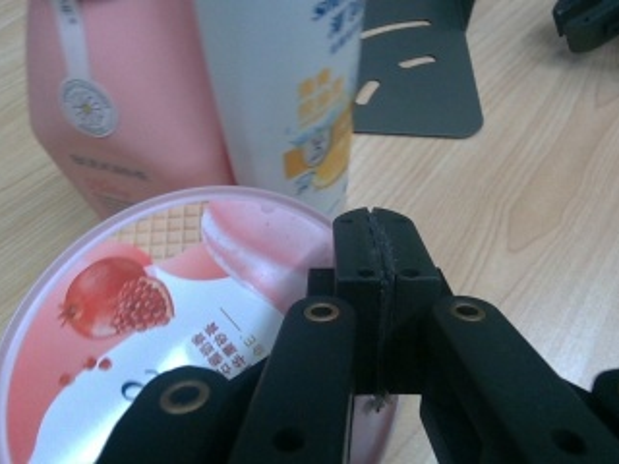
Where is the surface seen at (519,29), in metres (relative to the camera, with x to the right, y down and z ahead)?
(0.149, -0.143, 0.288)

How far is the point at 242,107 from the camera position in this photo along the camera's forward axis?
0.122 m

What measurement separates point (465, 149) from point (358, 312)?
177 mm

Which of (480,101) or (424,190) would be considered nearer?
(424,190)

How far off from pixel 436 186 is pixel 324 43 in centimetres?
12.1

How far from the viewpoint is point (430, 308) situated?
76 millimetres

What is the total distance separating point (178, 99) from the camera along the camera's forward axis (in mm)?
127

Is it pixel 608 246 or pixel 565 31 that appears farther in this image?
pixel 565 31

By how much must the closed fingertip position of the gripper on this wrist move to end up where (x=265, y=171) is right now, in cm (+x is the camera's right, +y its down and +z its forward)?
(-3.0, -2.8, 3.0)

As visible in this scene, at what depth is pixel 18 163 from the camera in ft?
0.750

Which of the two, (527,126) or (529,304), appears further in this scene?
(527,126)

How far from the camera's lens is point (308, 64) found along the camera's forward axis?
11.6 cm

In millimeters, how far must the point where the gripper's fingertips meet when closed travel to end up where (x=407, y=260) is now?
28

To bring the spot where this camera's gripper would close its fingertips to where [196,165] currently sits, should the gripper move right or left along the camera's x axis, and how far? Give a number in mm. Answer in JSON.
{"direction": "left", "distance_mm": 51}

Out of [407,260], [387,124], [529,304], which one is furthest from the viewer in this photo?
[387,124]

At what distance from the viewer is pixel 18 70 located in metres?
0.271

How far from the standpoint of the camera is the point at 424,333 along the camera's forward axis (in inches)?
3.03

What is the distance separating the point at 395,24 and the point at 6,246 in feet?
0.878

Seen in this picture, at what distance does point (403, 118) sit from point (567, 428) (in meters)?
0.212

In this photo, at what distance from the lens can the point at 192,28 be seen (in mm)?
121

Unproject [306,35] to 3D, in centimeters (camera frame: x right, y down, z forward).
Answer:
(-0.1, -5.1, 10.9)

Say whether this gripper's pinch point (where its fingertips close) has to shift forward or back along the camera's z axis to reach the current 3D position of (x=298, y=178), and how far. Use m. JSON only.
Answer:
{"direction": "forward", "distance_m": 0.037}

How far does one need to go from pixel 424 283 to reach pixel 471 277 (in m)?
0.120

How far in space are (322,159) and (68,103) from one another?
80 mm

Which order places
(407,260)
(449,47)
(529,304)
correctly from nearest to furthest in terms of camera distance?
1. (407,260)
2. (529,304)
3. (449,47)

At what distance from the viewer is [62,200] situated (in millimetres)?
215

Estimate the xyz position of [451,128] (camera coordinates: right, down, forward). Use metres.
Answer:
(0.081, -0.059, 0.234)
